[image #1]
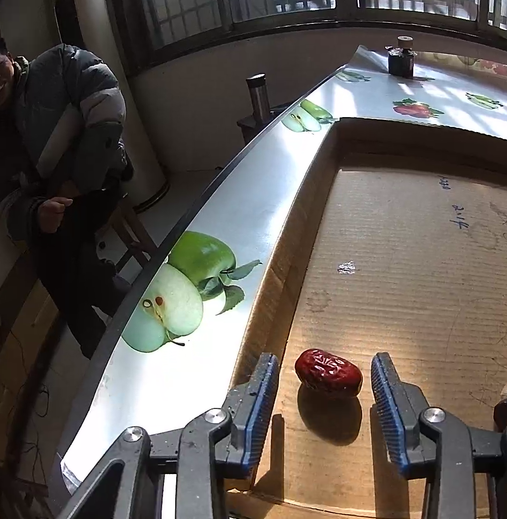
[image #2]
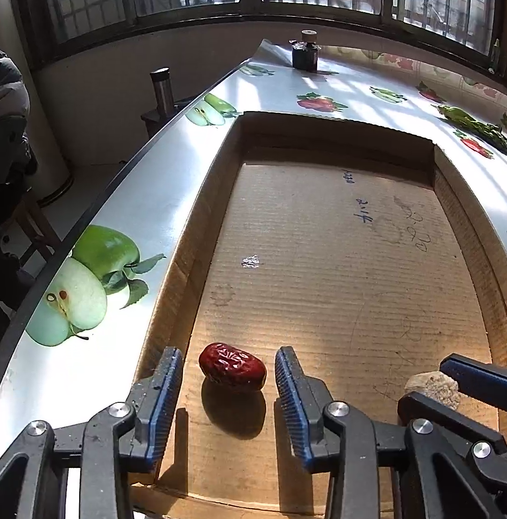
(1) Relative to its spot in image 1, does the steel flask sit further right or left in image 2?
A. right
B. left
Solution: B
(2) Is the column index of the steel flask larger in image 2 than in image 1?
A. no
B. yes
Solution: A
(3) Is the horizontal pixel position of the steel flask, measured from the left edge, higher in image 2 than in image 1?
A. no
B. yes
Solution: A
